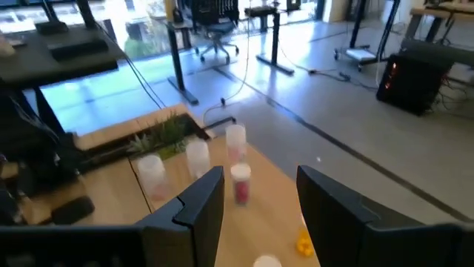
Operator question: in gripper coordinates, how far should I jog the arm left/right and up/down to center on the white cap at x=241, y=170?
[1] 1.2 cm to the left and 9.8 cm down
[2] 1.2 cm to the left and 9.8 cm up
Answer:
[1]
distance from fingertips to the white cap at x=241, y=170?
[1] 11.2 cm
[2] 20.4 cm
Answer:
[2]
